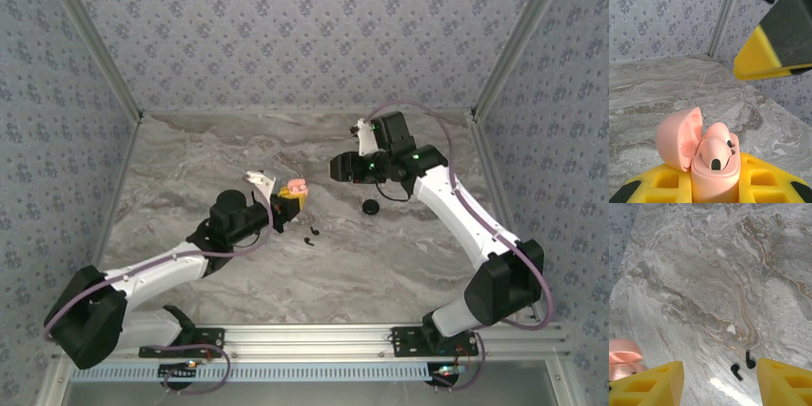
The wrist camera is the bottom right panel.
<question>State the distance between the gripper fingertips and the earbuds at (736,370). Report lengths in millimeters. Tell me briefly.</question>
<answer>The earbuds at (736,370) lies roughly 242 millimeters from the fingertips.</answer>
